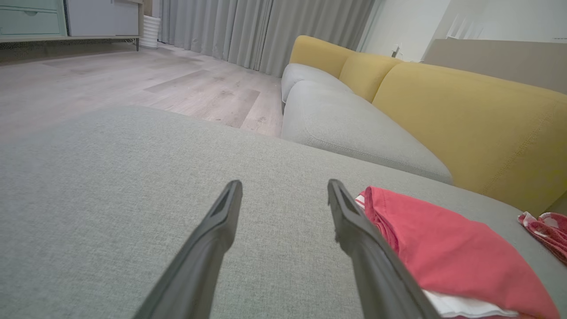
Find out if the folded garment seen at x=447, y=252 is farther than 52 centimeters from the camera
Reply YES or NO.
NO

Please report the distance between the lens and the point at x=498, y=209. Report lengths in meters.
0.456 meters

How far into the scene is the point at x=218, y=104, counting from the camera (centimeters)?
162.5 centimeters

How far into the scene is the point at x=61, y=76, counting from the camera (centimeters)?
128.5 centimeters

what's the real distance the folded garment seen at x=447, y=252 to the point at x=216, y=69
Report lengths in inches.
115.9 inches

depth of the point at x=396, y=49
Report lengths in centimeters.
207.5 centimeters

